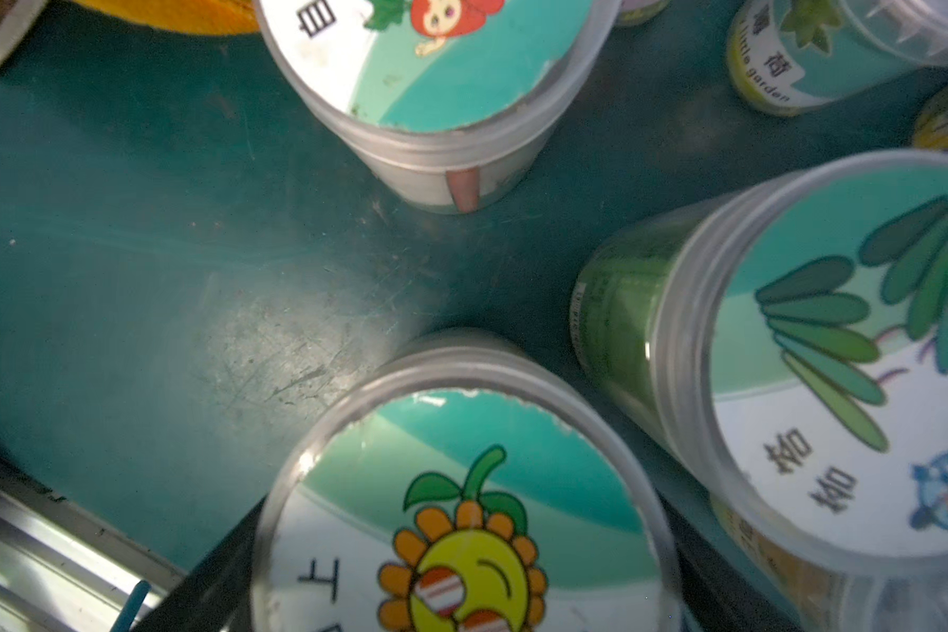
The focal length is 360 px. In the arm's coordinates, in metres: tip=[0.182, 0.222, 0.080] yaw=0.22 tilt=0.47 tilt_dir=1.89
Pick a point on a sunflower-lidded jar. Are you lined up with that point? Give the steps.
Sunflower-lidded jar: pixel (460, 494)
Where the gripper would land: (458, 510)
Error right in the image ≈ 0.000 m
Error up in the image ≈ 0.020 m
Image right, in the arm's axes = (cos(yaw), sin(yaw)) = (cos(0.22), sin(0.22)) = (0.976, 0.218)
Image up, in the arm's axes = (-sin(yaw), cos(yaw)) = (-0.218, 0.976)
Move = error right × image right + error up × image up = 0.000 × (0.976, 0.218) + 0.020 × (-0.218, 0.976) = (-0.004, 0.020) m
New position = tip + move = (0.182, 0.222) + (-0.004, 0.020) = (0.178, 0.242) m
Length of the move = √((-0.004)² + 0.020²) = 0.02040 m
Lined up (within 0.02 m)? 0.02040 ≥ 0.02, so no
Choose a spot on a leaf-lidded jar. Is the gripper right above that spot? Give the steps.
Leaf-lidded jar: pixel (839, 356)
Where the gripper would land: (458, 510)
Error right in the image ≈ 0.076 m
Error up in the image ≈ 0.042 m
Image right, in the arm's axes = (cos(yaw), sin(yaw)) = (cos(0.22), sin(0.22)) = (0.976, 0.218)
Image up, in the arm's axes = (-sin(yaw), cos(yaw)) = (-0.218, 0.976)
Move = error right × image right + error up × image up = 0.076 × (0.976, 0.218) + 0.042 × (-0.218, 0.976) = (0.065, 0.058) m
New position = tip + move = (0.182, 0.222) + (0.065, 0.058) = (0.247, 0.280) m
Length of the move = √(0.065² + 0.058²) = 0.087 m
Lined up (within 0.02 m)? 0.087 ≥ 0.02, so no
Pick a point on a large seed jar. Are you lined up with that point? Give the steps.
Large seed jar: pixel (438, 66)
Where the gripper would land: (458, 510)
Error right in the image ≈ -0.005 m
Error up in the image ≈ 0.098 m
Image right, in the arm's axes = (cos(yaw), sin(yaw)) = (cos(0.22), sin(0.22)) = (0.976, 0.218)
Image up, in the arm's axes = (-sin(yaw), cos(yaw)) = (-0.218, 0.976)
Move = error right × image right + error up × image up = -0.005 × (0.976, 0.218) + 0.098 × (-0.218, 0.976) = (-0.026, 0.095) m
New position = tip + move = (0.182, 0.222) + (-0.026, 0.095) = (0.156, 0.317) m
Length of the move = √((-0.026)² + 0.095²) = 0.098 m
Lined up (within 0.02 m)? 0.098 ≥ 0.02, so no
